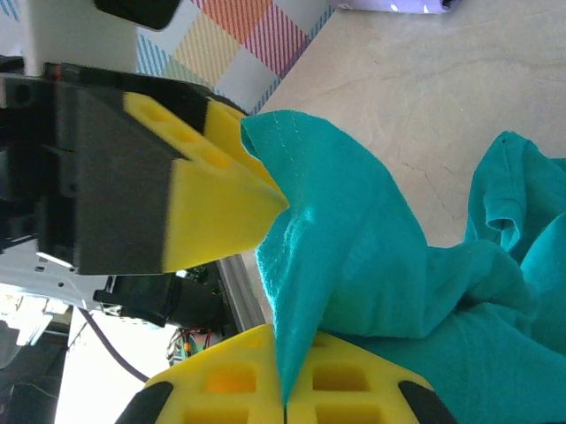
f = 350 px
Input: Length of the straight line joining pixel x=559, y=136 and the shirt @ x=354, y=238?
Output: 10.1 in
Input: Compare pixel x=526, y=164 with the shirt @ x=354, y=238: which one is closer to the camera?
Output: the shirt @ x=354, y=238
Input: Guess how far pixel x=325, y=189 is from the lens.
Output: 3.3 in
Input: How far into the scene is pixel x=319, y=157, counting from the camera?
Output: 3.4 in
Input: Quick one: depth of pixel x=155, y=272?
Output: 4.1 in
